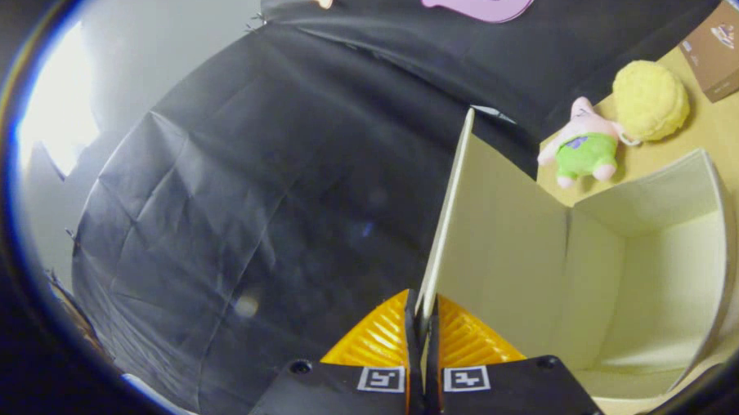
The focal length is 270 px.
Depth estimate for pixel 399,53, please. Close to 32.0 inches.
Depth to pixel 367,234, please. 26.2 inches, roughly.
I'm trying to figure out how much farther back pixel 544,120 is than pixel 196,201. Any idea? Around 4.4 inches deeper.
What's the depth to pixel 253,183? 26.7 inches.
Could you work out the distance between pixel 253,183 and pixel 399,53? About 27.7 inches, straight-line.
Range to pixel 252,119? Around 28.9 inches.
